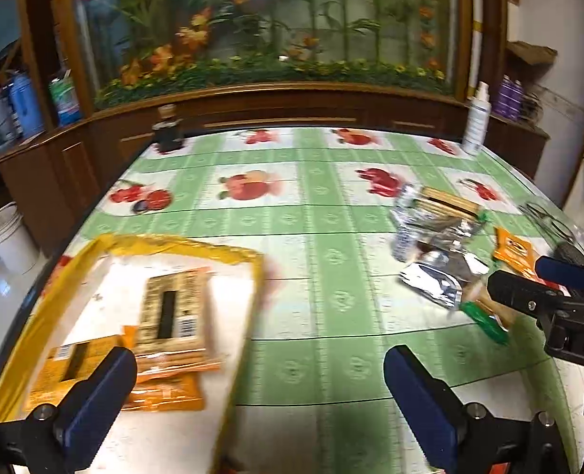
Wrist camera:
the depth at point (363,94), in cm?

Approximately 116.7 cm.

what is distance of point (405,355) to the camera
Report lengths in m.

Approximately 0.095 m.

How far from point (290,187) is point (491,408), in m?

Approximately 0.368 m.

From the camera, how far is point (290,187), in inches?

Approximately 16.6 in.

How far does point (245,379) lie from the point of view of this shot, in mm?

Approximately 203 mm.

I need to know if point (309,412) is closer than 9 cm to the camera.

No.

